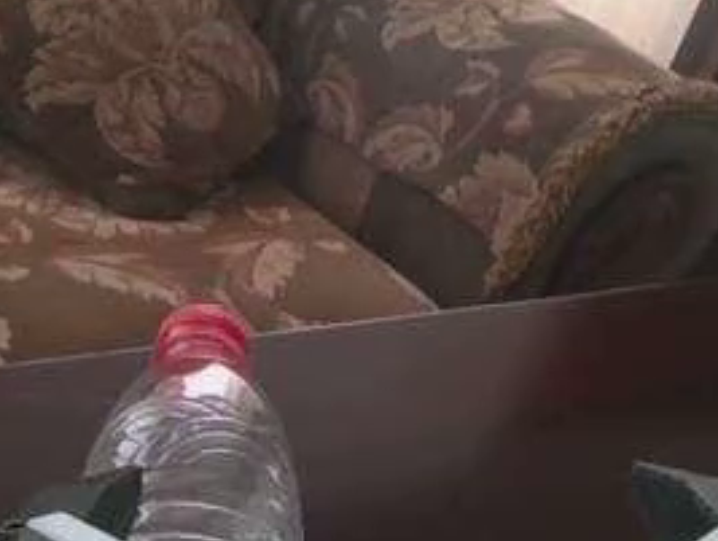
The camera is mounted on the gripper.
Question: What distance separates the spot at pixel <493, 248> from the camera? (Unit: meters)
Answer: The spot at pixel <493, 248> has a depth from the camera of 1.134 m.

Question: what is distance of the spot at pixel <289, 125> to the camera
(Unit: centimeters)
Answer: In this image, the depth of the spot at pixel <289, 125> is roughly 140.2 cm.

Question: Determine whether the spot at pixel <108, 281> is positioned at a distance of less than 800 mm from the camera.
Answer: no

